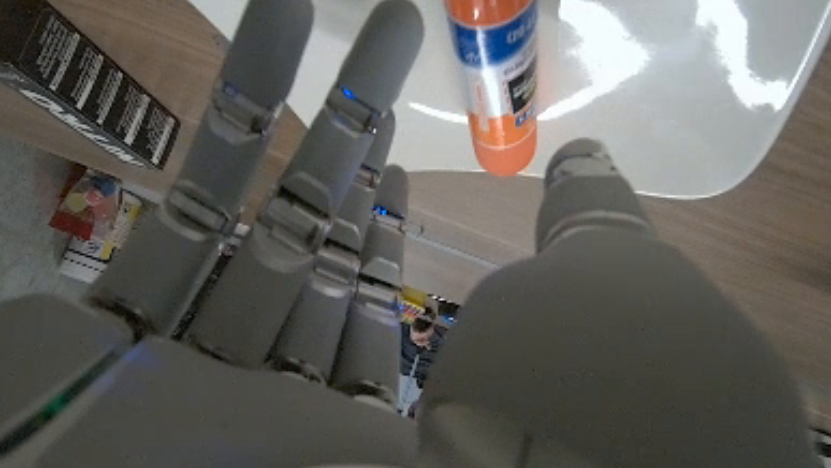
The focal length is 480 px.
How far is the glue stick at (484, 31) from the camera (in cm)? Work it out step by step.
Actual span ≈ 2.4 cm
Edges: (452, 31), (536, 32)
Span in the image = √((536 − 452)² + (32 − 31)²) = 84 px
Distance from the camera = focal length × actual span / span in the image = 480 × 2.4 / 84 = 13.7 cm
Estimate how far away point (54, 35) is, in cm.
28.6
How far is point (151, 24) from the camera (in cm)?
26.6
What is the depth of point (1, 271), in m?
0.92
